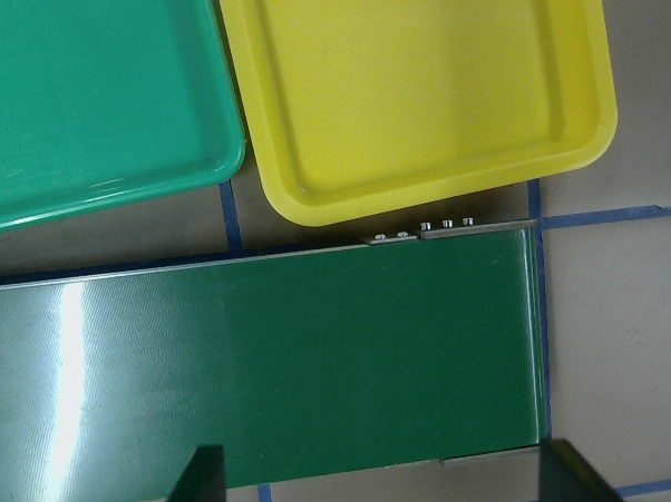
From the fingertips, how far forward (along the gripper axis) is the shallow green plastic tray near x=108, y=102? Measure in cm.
Approx. 22.9 cm.
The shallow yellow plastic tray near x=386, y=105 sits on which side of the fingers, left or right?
That's right.
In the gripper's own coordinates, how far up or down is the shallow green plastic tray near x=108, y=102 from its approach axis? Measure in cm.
For the arm to point straight at the shallow green plastic tray near x=108, y=102, its up/down shift in the gripper's frame is 15.2 cm up.
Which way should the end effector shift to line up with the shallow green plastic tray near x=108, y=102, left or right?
Hmm, left.
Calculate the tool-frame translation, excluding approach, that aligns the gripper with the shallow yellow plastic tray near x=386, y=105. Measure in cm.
It's 2.2 cm to the right and 15.3 cm up.
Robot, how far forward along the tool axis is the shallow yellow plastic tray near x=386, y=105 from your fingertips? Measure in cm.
It's 24.8 cm.
